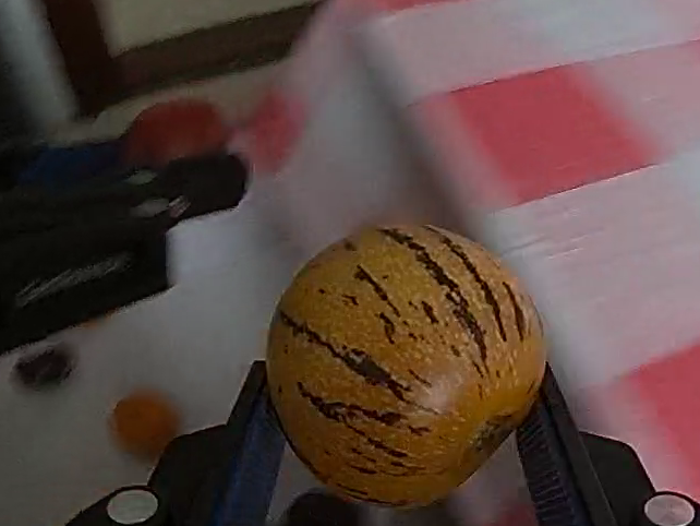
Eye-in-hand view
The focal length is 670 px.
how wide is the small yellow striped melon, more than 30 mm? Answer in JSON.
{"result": true}

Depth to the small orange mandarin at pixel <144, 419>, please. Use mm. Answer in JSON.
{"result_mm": 354}

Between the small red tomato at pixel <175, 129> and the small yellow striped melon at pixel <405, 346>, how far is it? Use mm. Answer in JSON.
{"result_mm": 142}

